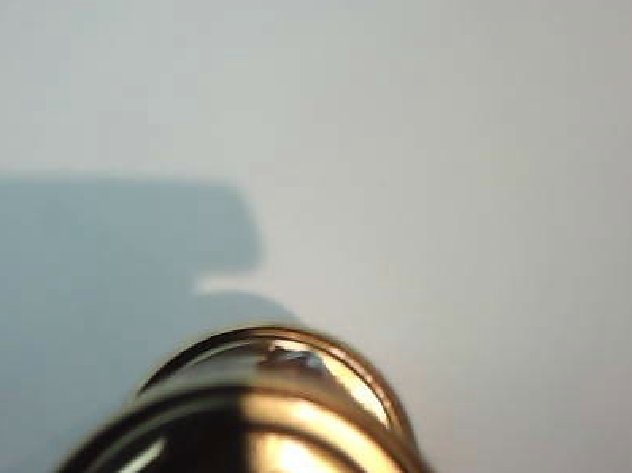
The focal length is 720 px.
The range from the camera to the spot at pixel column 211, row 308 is 0.192 metres.
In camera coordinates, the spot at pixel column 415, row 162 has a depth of 0.206 metres.
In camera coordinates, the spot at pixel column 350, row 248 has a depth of 0.200 metres.
